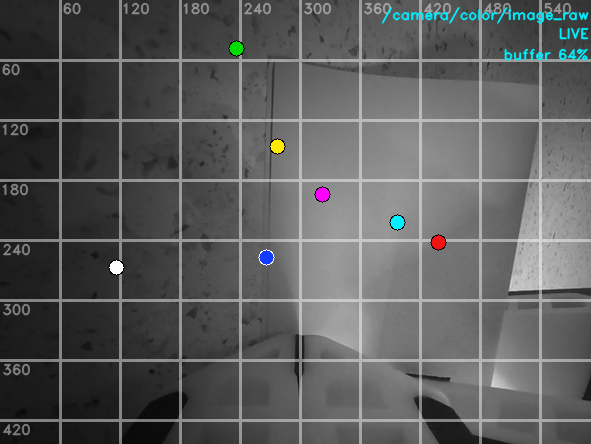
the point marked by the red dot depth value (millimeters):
116
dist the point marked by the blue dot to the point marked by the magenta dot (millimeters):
20
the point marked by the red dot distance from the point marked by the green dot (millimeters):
85
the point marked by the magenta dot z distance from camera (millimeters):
87
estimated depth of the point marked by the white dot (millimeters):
62
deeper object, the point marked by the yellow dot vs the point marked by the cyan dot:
point marked by the cyan dot
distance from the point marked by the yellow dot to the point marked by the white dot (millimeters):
40
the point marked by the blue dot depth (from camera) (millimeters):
83
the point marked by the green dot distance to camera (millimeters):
68
